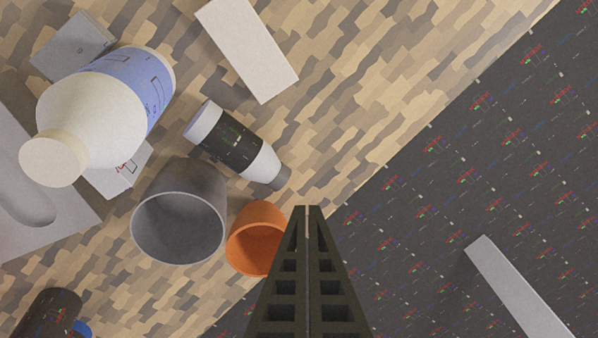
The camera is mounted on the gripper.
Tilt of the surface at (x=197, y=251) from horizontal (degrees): 89
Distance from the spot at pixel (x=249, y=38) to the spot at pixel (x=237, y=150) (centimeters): 10.2
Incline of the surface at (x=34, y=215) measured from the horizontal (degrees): 0
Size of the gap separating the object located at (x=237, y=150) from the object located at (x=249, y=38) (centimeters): 2.6
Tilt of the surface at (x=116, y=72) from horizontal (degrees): 90
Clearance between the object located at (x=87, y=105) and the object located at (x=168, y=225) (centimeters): 5.1
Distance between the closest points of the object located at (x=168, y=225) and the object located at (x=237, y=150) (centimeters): 1.8
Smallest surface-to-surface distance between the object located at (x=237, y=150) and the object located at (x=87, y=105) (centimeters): 2.7
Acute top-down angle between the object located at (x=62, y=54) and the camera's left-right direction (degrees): 38
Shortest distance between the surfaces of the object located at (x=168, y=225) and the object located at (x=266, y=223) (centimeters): 0.7
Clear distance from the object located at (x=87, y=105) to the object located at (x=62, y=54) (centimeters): 0.4
